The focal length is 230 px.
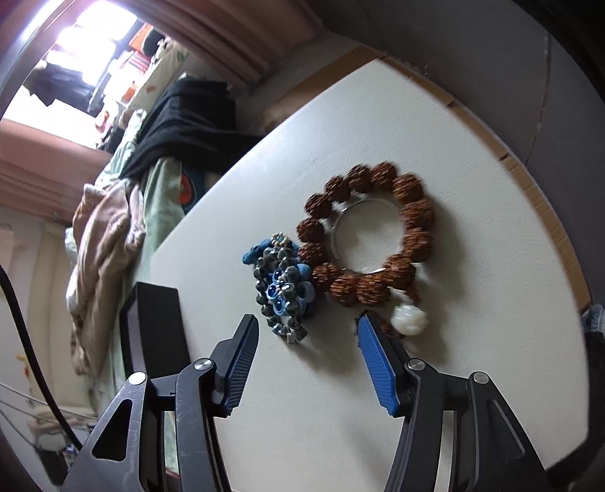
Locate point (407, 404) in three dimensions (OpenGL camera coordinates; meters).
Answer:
(0.034, -0.047, -0.061)

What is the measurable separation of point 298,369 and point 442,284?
10.8 cm

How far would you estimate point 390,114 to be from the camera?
143mm

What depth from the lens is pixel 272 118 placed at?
968mm

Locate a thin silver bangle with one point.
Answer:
[336, 223]

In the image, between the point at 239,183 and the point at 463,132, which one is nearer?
the point at 463,132

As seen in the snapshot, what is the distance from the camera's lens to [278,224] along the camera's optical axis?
0.186 metres

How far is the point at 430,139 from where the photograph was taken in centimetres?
12.4

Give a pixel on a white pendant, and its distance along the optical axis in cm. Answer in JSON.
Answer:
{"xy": [408, 320], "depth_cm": 10.4}

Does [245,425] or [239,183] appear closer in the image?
[245,425]

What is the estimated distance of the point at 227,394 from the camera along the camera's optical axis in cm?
6.6

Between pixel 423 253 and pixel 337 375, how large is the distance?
0.295ft

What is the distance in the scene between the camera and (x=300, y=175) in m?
0.183

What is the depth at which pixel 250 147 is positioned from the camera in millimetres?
718

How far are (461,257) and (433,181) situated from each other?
49mm

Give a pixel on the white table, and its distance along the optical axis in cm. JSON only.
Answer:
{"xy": [473, 189], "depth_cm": 10.5}

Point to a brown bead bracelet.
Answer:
[416, 212]

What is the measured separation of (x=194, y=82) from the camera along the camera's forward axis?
75.3cm

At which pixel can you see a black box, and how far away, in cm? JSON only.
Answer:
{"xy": [159, 329], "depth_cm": 21.3}

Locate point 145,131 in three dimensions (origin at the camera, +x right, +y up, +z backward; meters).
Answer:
(-0.743, 0.602, -0.768)

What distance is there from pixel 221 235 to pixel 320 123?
146 mm

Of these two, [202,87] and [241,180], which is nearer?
[241,180]
